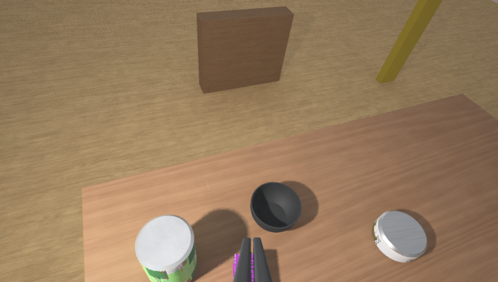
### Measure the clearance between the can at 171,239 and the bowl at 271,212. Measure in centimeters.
10.6 cm.

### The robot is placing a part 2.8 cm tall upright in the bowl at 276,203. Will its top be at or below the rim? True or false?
True.

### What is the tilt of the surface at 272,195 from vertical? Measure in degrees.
35 degrees.

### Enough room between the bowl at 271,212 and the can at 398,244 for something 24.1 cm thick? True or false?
False.

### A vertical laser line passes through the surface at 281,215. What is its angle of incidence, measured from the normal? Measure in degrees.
0 degrees.

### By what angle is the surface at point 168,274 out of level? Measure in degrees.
90 degrees.

